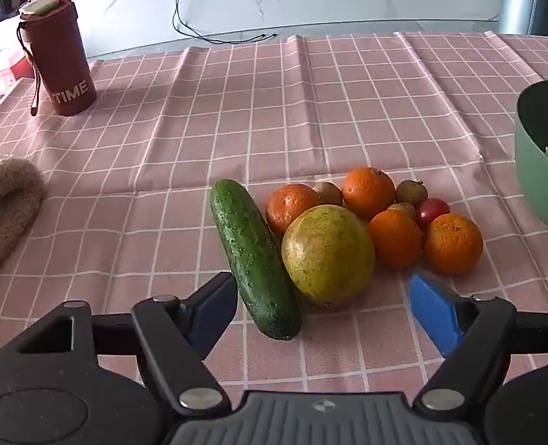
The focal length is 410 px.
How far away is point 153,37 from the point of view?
1.670m

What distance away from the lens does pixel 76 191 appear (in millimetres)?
403

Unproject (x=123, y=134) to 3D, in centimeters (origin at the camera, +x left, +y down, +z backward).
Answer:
(18.6, -10.4, -47.4)

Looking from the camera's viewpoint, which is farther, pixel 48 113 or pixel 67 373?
pixel 48 113

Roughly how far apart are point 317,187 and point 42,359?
29.1cm

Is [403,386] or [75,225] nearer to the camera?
[403,386]

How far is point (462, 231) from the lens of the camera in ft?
0.898

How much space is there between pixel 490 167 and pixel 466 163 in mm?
26

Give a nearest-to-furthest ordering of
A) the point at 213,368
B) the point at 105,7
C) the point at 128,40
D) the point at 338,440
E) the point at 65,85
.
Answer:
the point at 338,440 → the point at 213,368 → the point at 65,85 → the point at 105,7 → the point at 128,40

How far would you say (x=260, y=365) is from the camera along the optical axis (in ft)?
0.874

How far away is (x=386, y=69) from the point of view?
0.516m

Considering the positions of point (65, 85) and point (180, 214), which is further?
point (65, 85)

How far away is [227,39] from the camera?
5.347 feet

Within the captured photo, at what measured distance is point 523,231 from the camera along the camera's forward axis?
0.308 meters

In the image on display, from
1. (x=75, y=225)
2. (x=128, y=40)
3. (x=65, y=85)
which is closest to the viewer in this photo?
(x=75, y=225)

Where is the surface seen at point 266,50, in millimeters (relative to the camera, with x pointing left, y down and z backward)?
(16, -260, -589)

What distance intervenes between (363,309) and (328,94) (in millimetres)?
297

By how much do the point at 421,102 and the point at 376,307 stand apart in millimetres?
286

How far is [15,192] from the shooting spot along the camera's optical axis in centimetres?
37.3

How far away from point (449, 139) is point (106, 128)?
413mm

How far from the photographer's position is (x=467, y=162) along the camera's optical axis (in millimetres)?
373

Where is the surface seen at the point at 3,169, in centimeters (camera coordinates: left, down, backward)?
(27.5, -4.5, -34.7)
